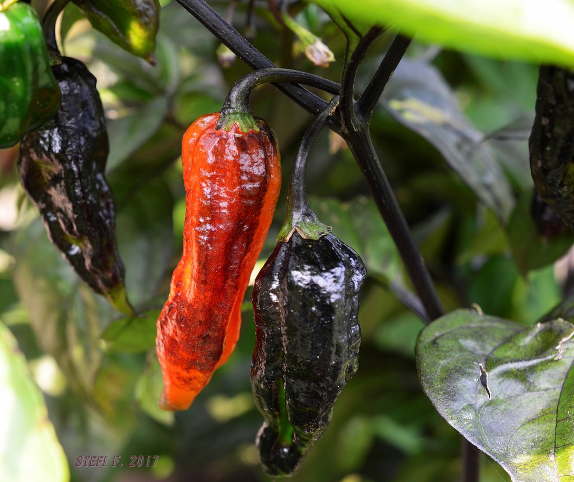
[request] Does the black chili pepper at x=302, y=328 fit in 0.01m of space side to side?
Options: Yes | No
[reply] No
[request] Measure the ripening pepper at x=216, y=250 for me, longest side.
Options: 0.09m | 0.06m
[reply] 0.06m
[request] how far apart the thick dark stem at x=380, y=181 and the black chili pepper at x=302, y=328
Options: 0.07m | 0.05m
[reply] 0.05m
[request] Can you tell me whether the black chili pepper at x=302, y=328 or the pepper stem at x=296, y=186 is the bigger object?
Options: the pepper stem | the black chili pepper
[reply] the black chili pepper
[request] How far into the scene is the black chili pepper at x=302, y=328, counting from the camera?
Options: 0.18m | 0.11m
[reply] 0.18m
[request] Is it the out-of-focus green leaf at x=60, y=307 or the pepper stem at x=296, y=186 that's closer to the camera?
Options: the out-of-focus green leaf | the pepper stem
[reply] the pepper stem
